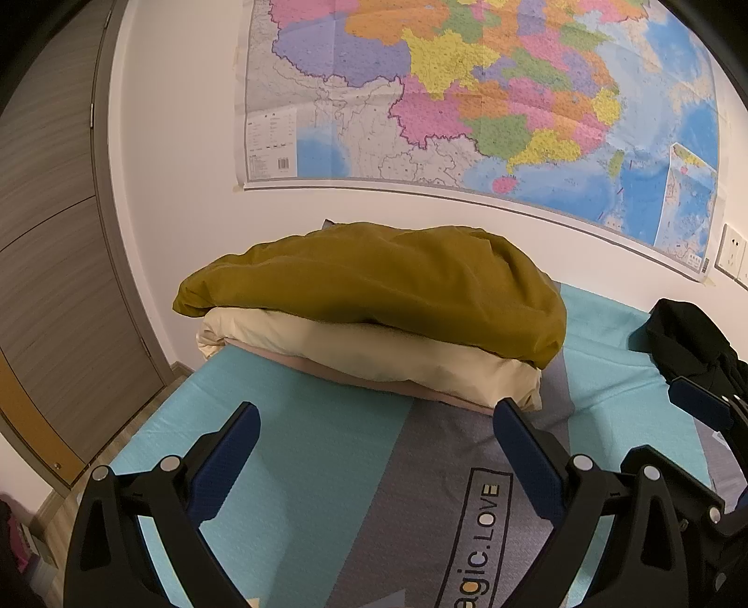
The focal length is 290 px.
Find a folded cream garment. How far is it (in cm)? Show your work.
Pixel: (374, 350)
Endpoints: (367, 380), (377, 325)
Size in pixels = sqrt((377 - 367)**2 + (380 - 325)**2) = 56 px
True size ~ 4.7 cm
Depth = focal length * true size / size in pixels = 290 * 4.7 / 56 = 24.3 cm
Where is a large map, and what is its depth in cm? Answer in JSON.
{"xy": [468, 93], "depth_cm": 30.6}
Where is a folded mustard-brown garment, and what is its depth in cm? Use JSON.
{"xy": [374, 285], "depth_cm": 23.1}
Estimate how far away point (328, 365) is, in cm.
24.4
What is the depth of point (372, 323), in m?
0.24
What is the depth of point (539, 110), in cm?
27.9
